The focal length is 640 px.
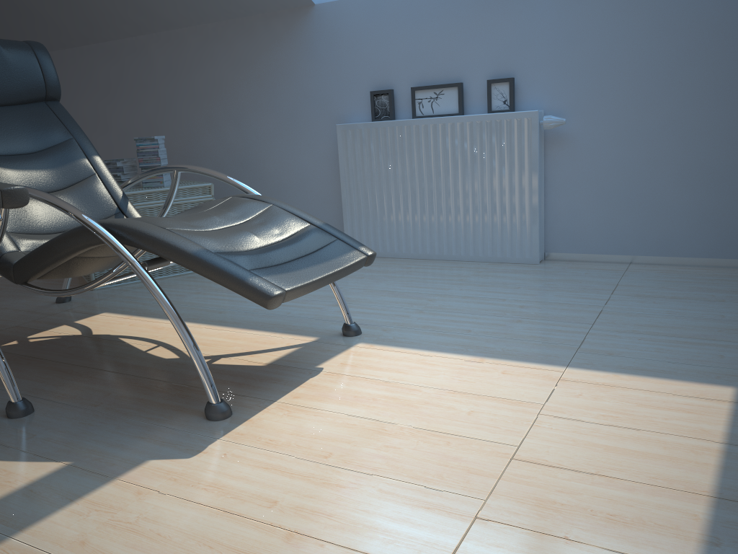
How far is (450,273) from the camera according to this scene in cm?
334

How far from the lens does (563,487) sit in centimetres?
136

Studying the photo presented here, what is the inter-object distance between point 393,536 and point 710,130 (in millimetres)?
2628

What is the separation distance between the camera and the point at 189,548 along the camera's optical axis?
4.08 feet

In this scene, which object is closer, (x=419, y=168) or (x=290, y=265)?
(x=290, y=265)

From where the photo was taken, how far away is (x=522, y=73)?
3.34 meters

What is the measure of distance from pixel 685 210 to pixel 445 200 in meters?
1.21

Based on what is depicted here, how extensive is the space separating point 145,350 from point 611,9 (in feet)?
8.64

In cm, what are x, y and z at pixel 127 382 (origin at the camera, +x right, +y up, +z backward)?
(-80, -35, -212)

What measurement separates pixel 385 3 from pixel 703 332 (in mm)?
2459

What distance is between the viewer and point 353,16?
372 cm

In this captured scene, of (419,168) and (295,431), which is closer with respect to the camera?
(295,431)

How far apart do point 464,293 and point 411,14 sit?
1658 millimetres

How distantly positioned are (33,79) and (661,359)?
2753 mm

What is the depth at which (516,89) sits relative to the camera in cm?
337

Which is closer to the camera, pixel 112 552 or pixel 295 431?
pixel 112 552

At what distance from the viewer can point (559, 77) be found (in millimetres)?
3257

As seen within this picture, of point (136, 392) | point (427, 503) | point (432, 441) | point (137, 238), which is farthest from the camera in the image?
point (136, 392)

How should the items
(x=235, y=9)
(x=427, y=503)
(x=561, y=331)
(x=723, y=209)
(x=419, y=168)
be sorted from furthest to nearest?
(x=235, y=9), (x=419, y=168), (x=723, y=209), (x=561, y=331), (x=427, y=503)

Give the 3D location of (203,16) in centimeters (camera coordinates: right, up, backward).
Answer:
(-107, 169, -415)

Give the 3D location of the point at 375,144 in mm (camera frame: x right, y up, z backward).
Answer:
(40, 767, -3704)

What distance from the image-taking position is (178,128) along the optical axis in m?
4.56

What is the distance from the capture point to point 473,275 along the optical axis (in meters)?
3.27
